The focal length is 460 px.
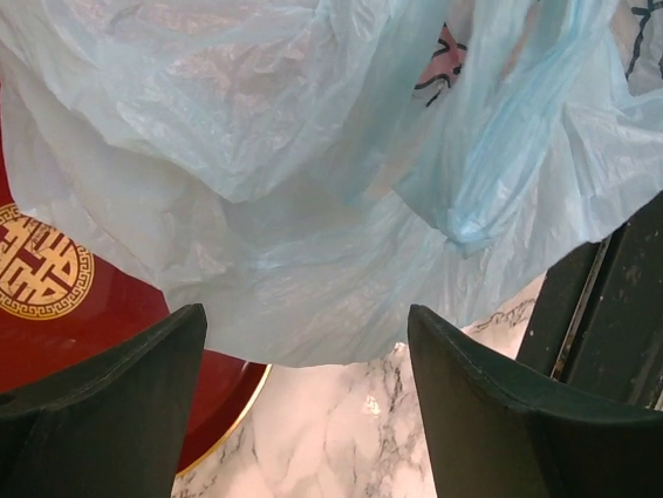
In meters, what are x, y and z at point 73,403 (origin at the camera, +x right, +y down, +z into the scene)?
(-0.042, 0.025, 0.072)

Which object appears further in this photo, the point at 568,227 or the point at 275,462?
the point at 275,462

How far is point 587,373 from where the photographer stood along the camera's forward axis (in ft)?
0.97

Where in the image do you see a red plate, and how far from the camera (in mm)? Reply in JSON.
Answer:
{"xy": [28, 275], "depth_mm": 266}

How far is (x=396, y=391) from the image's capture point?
29.2 centimetres

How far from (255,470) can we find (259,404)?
47mm

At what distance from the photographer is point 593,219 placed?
144 millimetres

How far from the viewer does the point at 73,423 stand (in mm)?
72

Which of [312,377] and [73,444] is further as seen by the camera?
[312,377]

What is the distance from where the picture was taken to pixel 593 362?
29.6 cm

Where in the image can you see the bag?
(298, 170)

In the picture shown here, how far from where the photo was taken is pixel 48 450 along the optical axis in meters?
0.07

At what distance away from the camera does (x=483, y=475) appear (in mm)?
82

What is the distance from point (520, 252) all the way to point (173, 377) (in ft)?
0.37

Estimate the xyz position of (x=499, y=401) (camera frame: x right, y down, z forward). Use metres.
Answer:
(0.027, 0.025, 0.075)

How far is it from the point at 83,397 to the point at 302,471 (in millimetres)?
254

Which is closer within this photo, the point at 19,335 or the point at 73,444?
the point at 73,444

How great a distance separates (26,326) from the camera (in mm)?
270

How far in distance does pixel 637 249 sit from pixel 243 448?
280mm
